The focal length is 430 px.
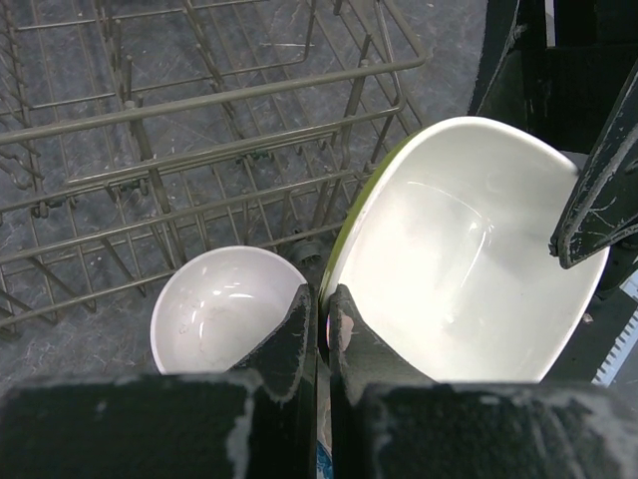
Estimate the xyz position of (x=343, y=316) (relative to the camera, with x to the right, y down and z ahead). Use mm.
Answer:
(6, 20, 111)

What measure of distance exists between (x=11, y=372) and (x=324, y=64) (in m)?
0.459

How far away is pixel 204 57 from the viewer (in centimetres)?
50.6

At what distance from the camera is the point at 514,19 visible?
0.174 metres

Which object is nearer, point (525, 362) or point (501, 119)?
point (525, 362)

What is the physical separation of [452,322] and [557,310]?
0.040 meters

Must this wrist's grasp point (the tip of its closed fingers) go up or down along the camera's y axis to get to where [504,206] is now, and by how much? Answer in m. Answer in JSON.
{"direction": "up", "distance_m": 0.032}

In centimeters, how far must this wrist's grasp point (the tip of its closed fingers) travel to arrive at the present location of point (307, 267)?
27.4

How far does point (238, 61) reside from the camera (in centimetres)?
52.7

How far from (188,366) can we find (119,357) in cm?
11.0

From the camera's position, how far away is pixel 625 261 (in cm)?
45.6

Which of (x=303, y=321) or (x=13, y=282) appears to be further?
(x=13, y=282)

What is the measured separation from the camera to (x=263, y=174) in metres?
0.464

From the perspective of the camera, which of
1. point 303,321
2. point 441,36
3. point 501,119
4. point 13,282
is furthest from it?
point 441,36

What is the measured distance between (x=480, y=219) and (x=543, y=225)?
0.88 inches

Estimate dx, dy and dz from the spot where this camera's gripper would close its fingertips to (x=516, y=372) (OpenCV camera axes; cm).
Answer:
(7.5, 3.3, 1.5)

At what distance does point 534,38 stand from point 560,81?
0.025 meters

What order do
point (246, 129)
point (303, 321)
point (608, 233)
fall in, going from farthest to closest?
point (246, 129), point (608, 233), point (303, 321)

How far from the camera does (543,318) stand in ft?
0.539

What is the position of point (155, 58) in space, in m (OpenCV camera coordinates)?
(-0.194, -0.214, 0.513)

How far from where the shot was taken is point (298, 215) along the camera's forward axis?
0.449 metres

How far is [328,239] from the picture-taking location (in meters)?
0.437

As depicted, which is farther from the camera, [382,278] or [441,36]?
[441,36]

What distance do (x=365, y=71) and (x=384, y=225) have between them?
10.5cm

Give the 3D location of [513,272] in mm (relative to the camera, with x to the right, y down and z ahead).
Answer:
(77, 13, 167)

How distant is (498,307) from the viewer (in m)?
0.170

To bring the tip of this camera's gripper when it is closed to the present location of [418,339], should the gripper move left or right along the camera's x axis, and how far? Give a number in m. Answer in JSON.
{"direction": "right", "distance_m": 0.037}
